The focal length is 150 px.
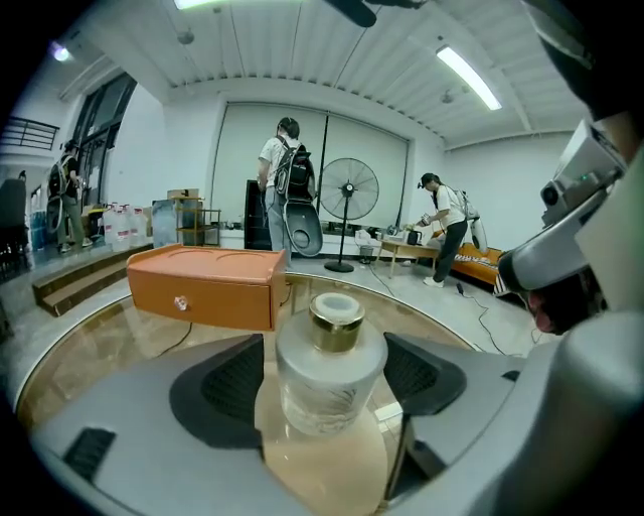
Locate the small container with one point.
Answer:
(331, 378)

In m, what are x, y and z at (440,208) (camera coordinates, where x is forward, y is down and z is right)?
(1.377, -0.559, 1.253)

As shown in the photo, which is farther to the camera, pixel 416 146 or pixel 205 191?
pixel 416 146

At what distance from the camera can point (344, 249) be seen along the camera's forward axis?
8.527 ft

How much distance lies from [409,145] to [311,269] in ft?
10.559

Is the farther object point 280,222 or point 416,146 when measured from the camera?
point 416,146

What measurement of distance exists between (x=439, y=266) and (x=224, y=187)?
3293 mm

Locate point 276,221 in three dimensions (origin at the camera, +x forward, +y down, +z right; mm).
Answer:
(1235, -325, -410)

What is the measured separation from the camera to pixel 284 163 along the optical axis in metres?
1.075

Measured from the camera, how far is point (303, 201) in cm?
121.4

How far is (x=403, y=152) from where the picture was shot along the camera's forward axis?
2.570 m

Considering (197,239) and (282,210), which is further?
(197,239)

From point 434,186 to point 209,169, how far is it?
3.082 meters

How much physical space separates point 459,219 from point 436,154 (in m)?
2.383

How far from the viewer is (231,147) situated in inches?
74.87

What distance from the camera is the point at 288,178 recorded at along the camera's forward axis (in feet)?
3.469

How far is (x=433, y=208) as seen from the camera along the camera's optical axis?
9.238ft

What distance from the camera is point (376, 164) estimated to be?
2529 mm
